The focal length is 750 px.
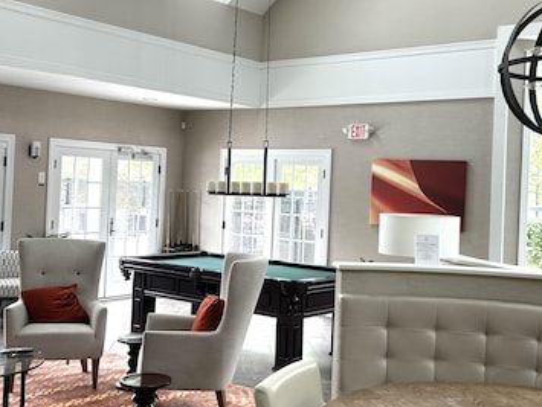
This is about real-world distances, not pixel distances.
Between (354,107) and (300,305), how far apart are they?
3.27 meters

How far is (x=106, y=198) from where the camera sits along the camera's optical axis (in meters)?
9.14

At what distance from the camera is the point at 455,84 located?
750 centimetres

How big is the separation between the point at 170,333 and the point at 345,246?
4.06 metres

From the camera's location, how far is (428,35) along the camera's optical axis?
7.74 m

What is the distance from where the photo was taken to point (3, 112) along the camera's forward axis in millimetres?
7962

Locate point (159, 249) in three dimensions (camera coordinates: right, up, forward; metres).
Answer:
(-1.44, -0.59, 9.85)

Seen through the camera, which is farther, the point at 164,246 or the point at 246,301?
the point at 164,246

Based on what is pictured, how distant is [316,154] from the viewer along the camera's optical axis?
28.6ft

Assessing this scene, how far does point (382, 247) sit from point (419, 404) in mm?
2767

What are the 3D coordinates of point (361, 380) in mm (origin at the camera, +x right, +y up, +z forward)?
(435, -850, 3657)

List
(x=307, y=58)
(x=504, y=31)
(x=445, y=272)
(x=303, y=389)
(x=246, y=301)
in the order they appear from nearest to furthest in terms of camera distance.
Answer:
(x=303, y=389), (x=445, y=272), (x=246, y=301), (x=504, y=31), (x=307, y=58)

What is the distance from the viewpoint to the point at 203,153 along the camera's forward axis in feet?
32.5

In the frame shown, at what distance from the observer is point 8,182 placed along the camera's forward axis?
8.09 meters

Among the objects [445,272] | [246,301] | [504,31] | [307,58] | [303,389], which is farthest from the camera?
[307,58]

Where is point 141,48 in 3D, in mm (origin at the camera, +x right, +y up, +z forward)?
(-1346, 1618, 7794)

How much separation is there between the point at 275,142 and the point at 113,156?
1.97 meters

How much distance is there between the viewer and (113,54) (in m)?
7.50

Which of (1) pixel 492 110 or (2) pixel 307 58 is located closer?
(1) pixel 492 110

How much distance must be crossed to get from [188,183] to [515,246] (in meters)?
4.55

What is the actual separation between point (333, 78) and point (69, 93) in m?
2.99

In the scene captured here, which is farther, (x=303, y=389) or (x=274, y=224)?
(x=274, y=224)

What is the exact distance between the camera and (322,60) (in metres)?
8.60
